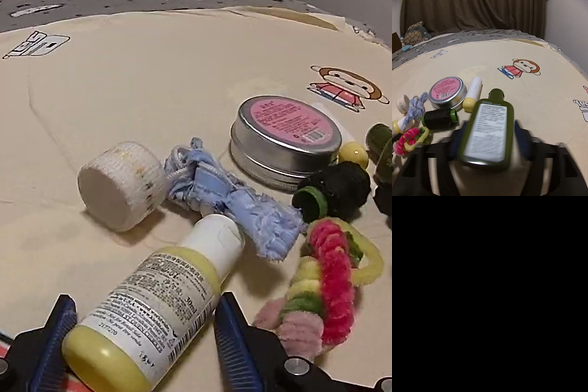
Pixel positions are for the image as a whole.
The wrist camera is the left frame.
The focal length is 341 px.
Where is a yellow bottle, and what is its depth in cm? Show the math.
Location: (155, 308)
Endpoints: (130, 275), (195, 336)
Apparent size = sqrt((195 - 130)^2 + (336 - 275)^2) = 89 px
True size ≈ 2.8 cm
Depth = focal length * true size / apparent size = 341 * 2.8 / 89 = 10.7 cm
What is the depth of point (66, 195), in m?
0.17
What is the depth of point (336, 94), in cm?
27.7
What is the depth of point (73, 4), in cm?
52.4
